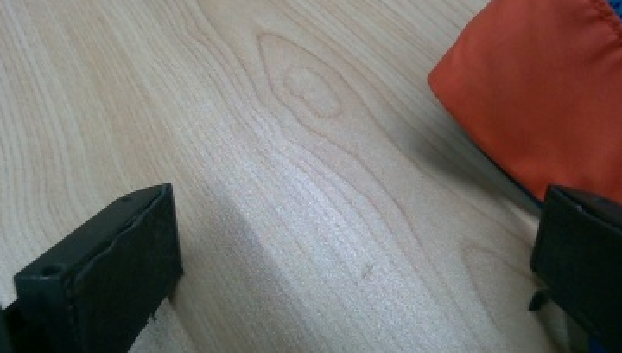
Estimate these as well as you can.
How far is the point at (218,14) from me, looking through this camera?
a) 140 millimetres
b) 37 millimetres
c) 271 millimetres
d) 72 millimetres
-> a
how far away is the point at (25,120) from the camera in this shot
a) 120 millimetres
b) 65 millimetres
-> a
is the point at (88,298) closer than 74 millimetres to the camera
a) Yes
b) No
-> a
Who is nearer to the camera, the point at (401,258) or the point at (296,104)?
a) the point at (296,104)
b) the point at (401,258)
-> b
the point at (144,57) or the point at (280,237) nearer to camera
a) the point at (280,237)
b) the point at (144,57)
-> a
